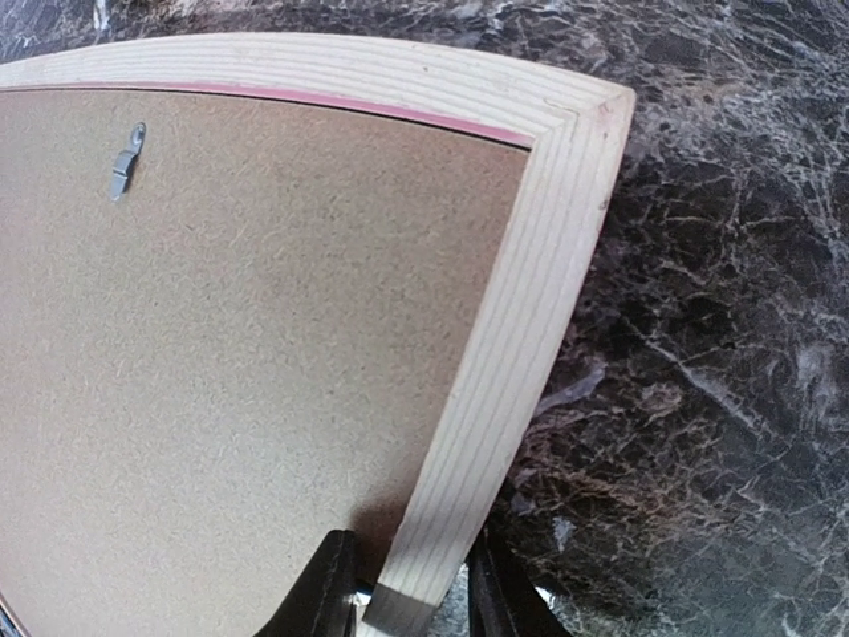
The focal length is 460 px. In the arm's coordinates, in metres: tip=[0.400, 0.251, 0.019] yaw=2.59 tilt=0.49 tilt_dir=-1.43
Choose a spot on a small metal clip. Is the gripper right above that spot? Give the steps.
Small metal clip: pixel (125, 165)
Going straight down, the gripper lands at: (414, 550)
Gap right in the image: about -0.096 m
Gap up in the image: about 0.098 m
Image right, in the arm's axes = (cos(yaw), sin(yaw)) = (cos(2.59), sin(2.59)) = (-0.852, 0.524)
Image up, in the arm's axes = (-sin(yaw), cos(yaw)) = (-0.524, -0.852)
Move = gap right * image right + gap up * image up = -0.096 * (-0.852, 0.524) + 0.098 * (-0.524, -0.852) = (0.030, -0.134) m
Target = tip + move = (0.400, 0.251) + (0.030, -0.134) = (0.430, 0.117) m
Length of the move = sqrt(0.030^2 + (-0.134)^2) = 0.137 m
Lined up (within 0.02 m)? 0.137 >= 0.02, so no
